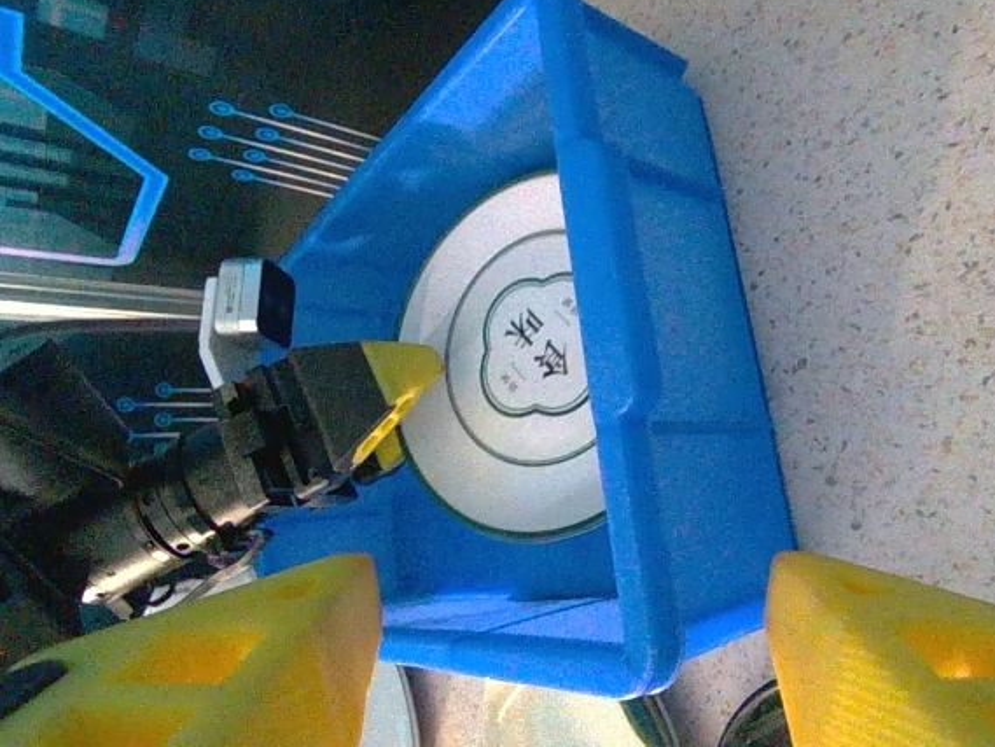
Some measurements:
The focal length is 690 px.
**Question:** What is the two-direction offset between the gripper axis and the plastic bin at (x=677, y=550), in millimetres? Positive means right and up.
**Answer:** 32, -72

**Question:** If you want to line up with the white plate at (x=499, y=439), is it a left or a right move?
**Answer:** left

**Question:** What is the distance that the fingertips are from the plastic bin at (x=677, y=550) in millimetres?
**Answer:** 114

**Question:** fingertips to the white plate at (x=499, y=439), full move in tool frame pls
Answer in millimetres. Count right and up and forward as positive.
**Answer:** -33, -124, 212

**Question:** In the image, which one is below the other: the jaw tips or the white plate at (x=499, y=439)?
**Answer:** the jaw tips

